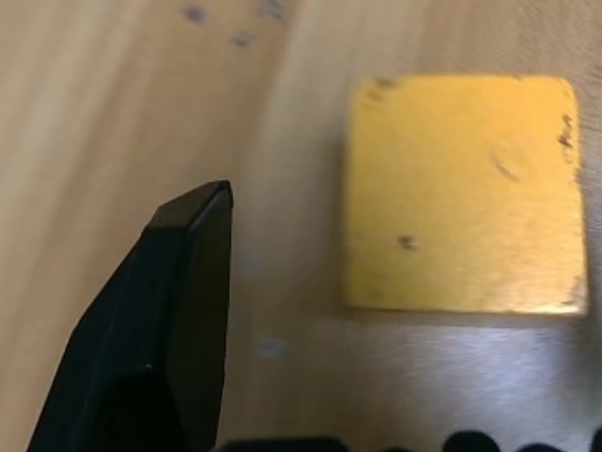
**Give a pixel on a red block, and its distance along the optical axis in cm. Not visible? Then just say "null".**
null

